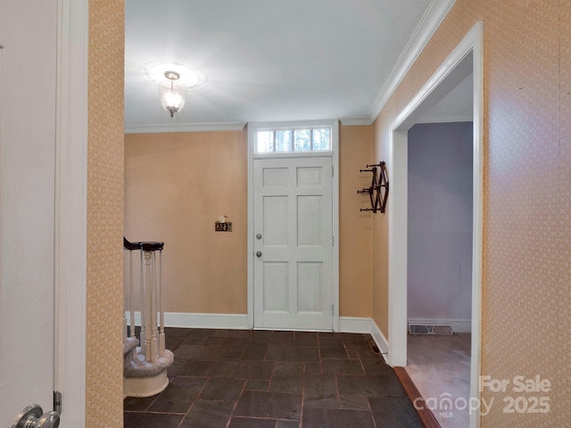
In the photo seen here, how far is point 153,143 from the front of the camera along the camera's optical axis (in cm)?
375

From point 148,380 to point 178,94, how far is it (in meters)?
2.26

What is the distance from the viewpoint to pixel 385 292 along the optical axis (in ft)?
9.34

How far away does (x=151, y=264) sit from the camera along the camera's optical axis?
2.30 m

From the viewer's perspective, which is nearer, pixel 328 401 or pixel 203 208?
pixel 328 401

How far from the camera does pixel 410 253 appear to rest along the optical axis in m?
3.51

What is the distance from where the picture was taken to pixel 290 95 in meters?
2.85

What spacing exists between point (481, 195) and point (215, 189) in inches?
118

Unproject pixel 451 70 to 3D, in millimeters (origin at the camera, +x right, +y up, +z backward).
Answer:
(846, 732, -1500)

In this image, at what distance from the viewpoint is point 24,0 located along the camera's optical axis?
22.4 inches

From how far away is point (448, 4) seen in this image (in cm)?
153

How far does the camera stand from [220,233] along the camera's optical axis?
3.68 metres

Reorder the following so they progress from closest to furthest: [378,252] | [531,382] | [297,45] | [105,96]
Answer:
1. [105,96]
2. [531,382]
3. [297,45]
4. [378,252]

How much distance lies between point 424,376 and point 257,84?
113 inches

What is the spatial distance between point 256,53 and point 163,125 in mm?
2064

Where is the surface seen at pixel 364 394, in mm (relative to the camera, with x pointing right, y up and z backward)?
(596, -1363, -2213)

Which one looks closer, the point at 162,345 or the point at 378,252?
the point at 162,345

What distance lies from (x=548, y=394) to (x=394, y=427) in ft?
4.13

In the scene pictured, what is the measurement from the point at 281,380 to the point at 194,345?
1171mm

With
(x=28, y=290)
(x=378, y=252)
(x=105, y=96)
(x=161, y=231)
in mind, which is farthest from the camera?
(x=161, y=231)

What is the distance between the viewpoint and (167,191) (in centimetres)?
373

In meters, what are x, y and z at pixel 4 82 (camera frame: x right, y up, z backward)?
(-0.51, 0.24, -0.53)
